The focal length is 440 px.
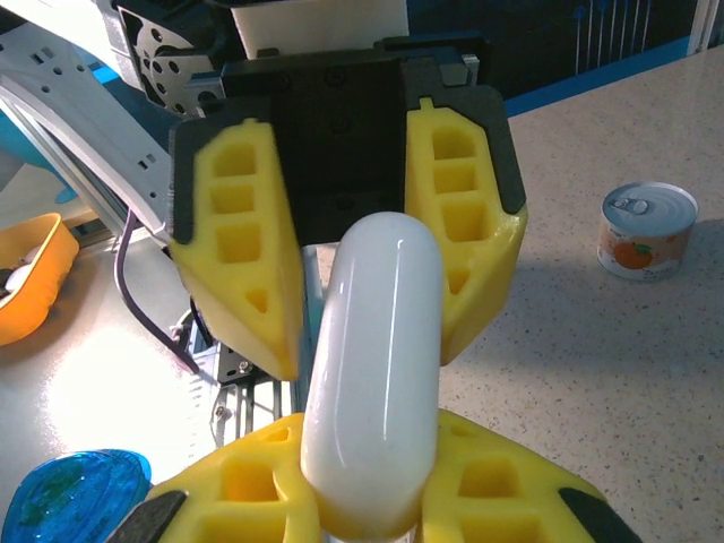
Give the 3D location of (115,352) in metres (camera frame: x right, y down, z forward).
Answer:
(-0.318, 0.098, 0.565)

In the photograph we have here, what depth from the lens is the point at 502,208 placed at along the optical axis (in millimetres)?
103

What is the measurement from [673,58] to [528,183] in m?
0.391

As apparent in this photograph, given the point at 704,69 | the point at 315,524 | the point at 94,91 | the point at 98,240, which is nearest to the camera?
the point at 315,524

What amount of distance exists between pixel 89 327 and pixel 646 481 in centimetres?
66.4

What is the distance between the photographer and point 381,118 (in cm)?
14.0

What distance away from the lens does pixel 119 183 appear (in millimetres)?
377

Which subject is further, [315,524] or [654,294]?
[654,294]

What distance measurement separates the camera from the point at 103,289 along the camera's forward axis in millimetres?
676

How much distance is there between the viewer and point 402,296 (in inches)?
2.94

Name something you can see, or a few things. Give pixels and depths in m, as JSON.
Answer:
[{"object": "case", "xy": [379, 341], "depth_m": 0.070}, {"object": "small can", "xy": [647, 232], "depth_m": 0.379}]

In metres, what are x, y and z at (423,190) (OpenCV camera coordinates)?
(0.014, -0.020, 0.106)

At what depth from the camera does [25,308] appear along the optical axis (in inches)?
24.80

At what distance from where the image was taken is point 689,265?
0.415 meters

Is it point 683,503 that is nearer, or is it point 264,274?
point 264,274

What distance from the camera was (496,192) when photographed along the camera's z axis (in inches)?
4.11

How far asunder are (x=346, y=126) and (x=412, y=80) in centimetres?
2.7

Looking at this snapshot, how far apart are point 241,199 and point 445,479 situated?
0.254 feet
